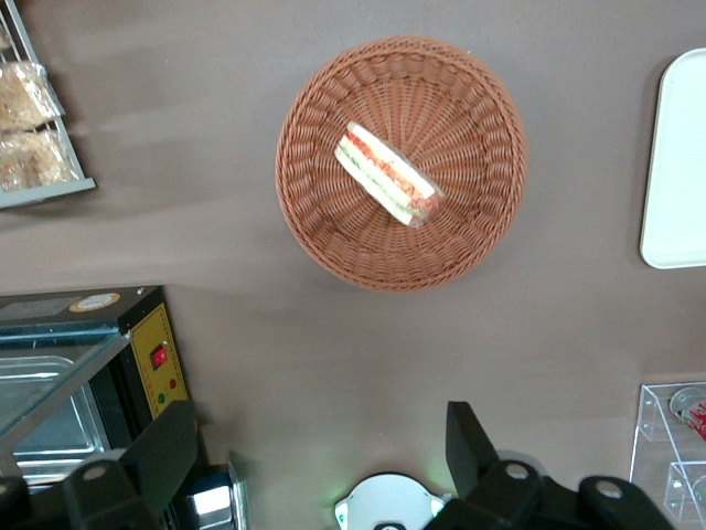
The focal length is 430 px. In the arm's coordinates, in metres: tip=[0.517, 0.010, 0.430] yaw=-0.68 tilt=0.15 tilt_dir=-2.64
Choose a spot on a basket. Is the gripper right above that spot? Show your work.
Basket: at (331, 237)
Where the gripper would land: (362, 215)
Offset right in the picture ≈ -0.041 m
Offset up in the picture ≈ -0.028 m
Picture right, in the arm's axes = (cos(yaw), sin(yaw)) = (cos(-0.68), sin(-0.68)) = (0.778, -0.629)
Picture up, in the arm's axes = (-sin(yaw), cos(yaw)) = (0.629, 0.778)
Move = offset right · picture right + offset up · picture up = -0.041 · (0.778, -0.629) + (-0.028) · (0.629, 0.778) = (-0.050, 0.004) m
Goal = tip + move = (0.517, 0.010) + (-0.050, 0.004) = (0.467, 0.014) m
Distance to move = √((-0.050)² + 0.004²) = 0.050 m
Lined up (within 0.02 m)? 0.050 ≥ 0.02, so no
